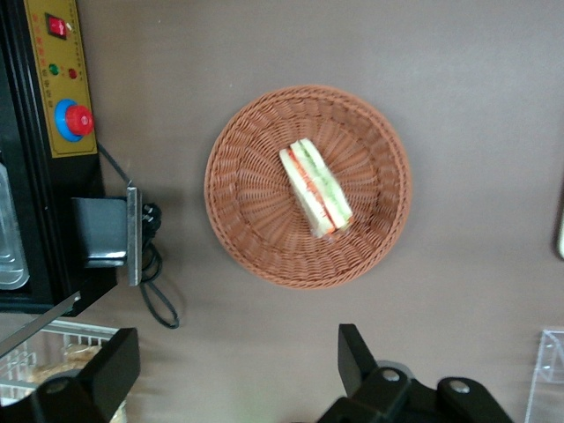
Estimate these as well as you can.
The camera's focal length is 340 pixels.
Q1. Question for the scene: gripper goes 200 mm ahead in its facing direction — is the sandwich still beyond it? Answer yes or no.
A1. yes

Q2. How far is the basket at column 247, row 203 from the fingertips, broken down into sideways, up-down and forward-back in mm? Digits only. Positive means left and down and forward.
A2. 44, -10, 383

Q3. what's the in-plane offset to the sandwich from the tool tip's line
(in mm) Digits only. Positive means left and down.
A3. -57, -43

